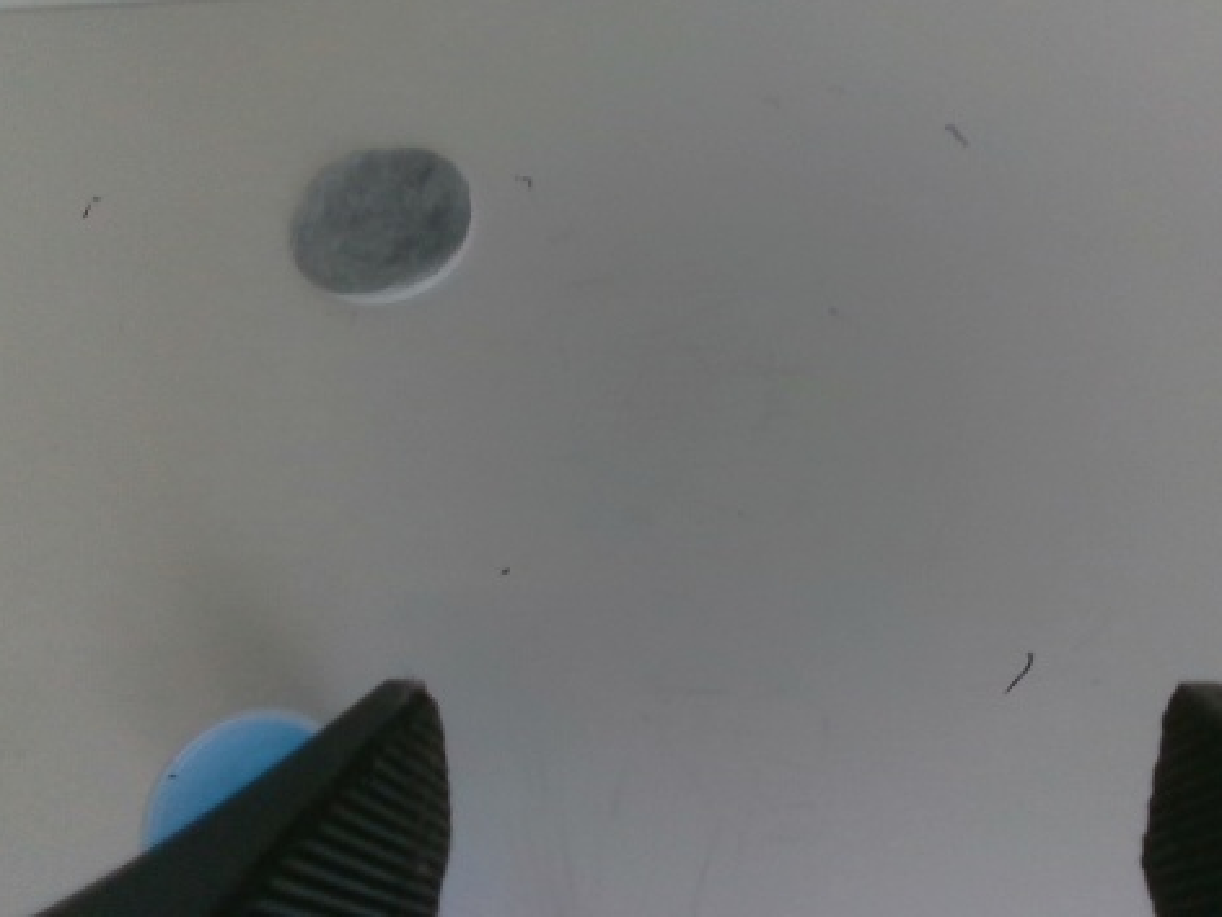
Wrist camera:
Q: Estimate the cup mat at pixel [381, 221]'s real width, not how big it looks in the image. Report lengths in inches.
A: Probably around 3.6 in.
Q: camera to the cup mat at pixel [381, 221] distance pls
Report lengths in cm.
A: The depth is 57.3 cm.
